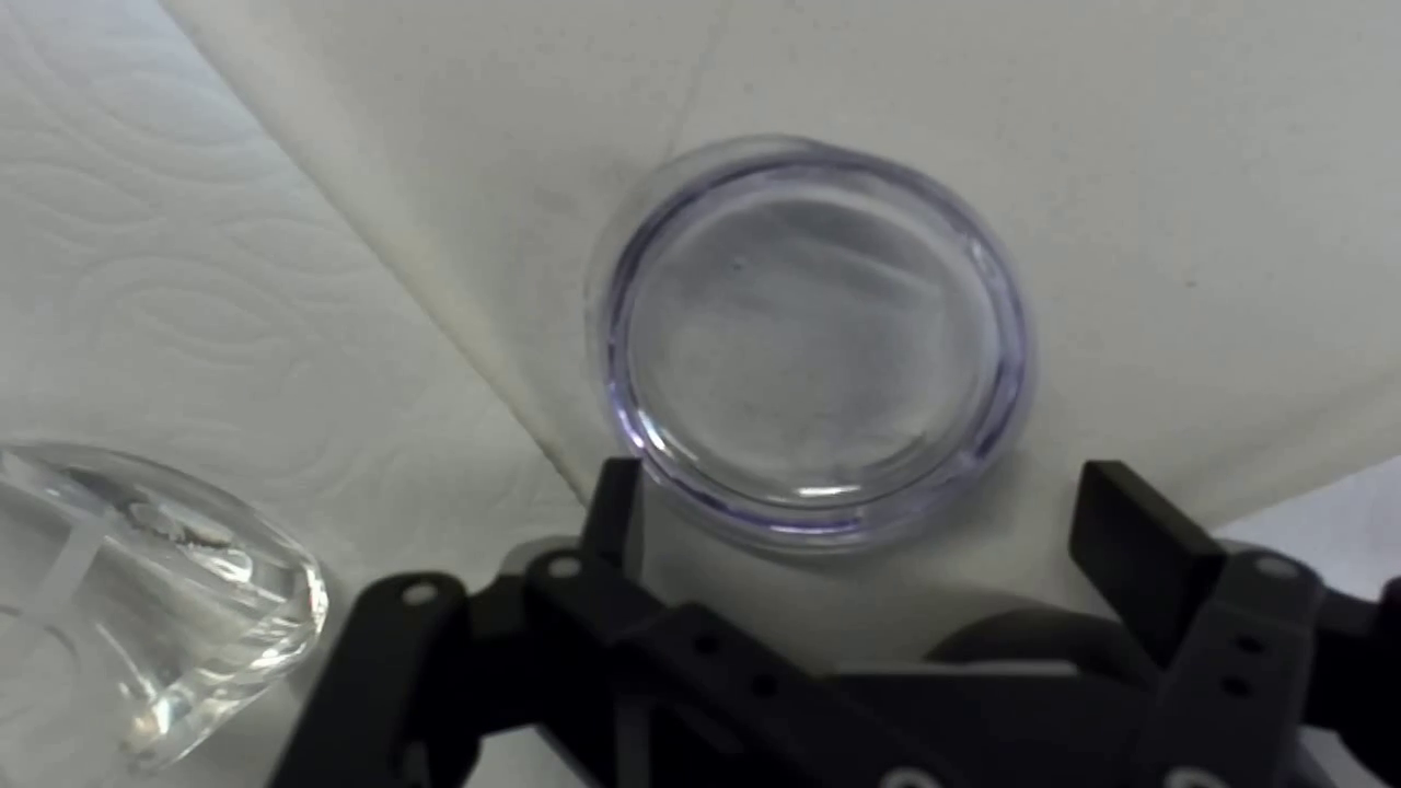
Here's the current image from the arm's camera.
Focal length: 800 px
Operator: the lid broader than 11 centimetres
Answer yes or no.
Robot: no
